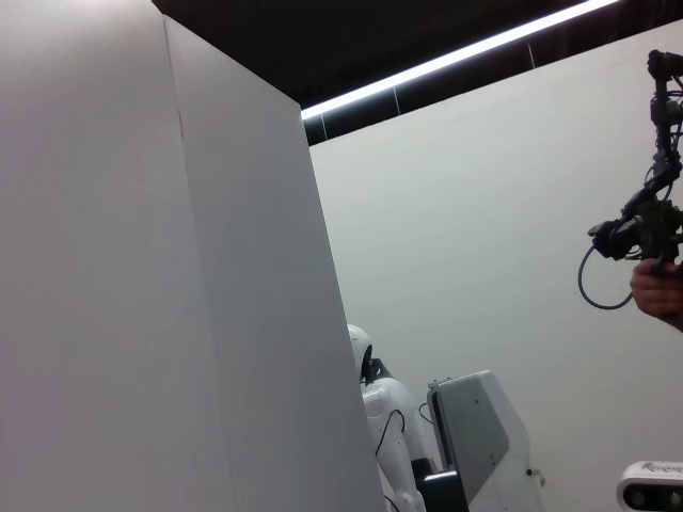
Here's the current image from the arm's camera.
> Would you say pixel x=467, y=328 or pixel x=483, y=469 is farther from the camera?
pixel x=467, y=328
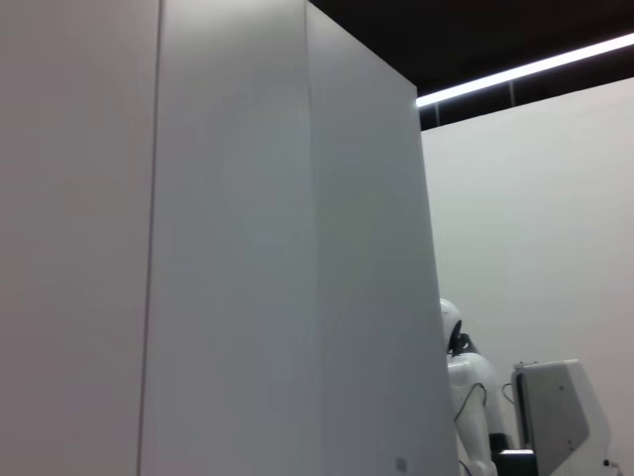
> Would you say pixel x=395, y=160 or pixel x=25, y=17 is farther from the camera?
pixel x=395, y=160
